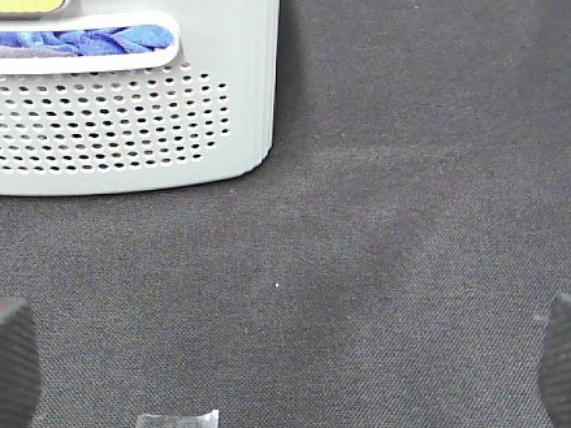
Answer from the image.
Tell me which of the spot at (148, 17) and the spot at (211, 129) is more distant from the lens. spot at (211, 129)
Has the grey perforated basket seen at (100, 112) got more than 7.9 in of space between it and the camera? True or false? true
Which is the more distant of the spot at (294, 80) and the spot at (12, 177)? spot at (294, 80)
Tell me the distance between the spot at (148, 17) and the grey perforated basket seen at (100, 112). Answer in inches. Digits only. 3.1
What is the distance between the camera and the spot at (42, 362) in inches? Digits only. 14.6
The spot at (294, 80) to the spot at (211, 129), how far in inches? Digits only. 5.5
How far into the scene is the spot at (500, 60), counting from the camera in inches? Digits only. 21.0
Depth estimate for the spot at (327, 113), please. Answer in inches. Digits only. 19.4
